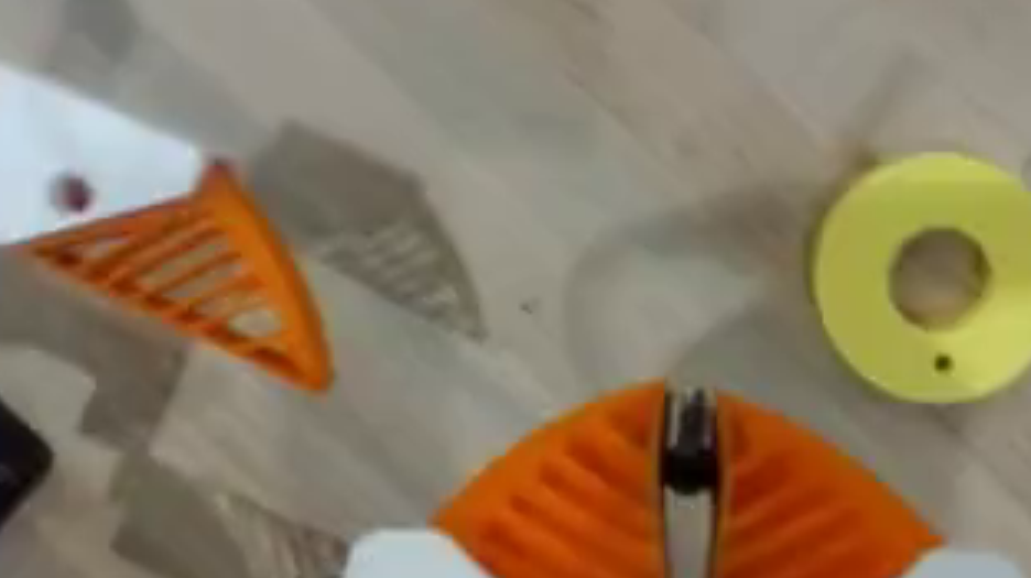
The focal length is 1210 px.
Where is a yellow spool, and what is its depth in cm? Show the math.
Position in the image: (943, 193)
Edges: (940, 153), (940, 401)
Size in the image = 401 - 153 = 248 px
Physical size ~ 8.8 cm
Distance from the camera = focal length * physical size / size in the image = 1210 * 8.8 / 248 = 42.9 cm
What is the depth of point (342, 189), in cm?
44.7
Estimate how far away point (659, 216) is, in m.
0.45
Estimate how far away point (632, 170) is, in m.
0.44
